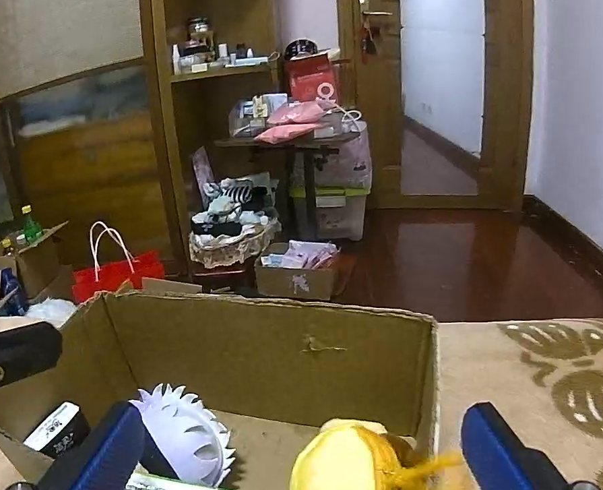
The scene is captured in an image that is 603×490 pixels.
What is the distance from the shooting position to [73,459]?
0.074m

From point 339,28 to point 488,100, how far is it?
2.438 feet

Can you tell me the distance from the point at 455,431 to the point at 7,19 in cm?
168.9

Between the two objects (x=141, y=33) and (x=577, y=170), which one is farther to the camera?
(x=577, y=170)

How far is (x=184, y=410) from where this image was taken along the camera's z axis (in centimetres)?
24.4

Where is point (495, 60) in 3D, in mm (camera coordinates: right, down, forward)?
(875, -868, 1627)

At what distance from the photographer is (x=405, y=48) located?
1696 millimetres

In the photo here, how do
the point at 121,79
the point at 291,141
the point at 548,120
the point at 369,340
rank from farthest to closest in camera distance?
1. the point at 548,120
2. the point at 121,79
3. the point at 291,141
4. the point at 369,340

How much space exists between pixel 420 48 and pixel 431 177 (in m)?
0.627

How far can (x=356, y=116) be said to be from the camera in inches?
59.18

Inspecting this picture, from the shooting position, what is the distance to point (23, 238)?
1.111 m

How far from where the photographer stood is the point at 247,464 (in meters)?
0.261

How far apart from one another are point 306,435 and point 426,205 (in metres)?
1.828

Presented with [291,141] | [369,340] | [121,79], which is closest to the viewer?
[369,340]

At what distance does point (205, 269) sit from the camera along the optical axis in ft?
4.156

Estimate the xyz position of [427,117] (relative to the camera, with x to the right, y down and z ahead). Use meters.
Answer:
(0.583, -0.606, 1.827)

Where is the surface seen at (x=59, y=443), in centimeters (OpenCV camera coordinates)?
(-15.4, 12.1, 20.8)

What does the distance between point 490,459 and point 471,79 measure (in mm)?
1969

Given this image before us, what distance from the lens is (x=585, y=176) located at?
140.1 centimetres

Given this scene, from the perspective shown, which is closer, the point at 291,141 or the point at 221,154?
the point at 291,141

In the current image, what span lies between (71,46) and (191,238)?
0.783 metres

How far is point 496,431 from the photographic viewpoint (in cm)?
8.7

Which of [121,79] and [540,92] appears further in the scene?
[540,92]
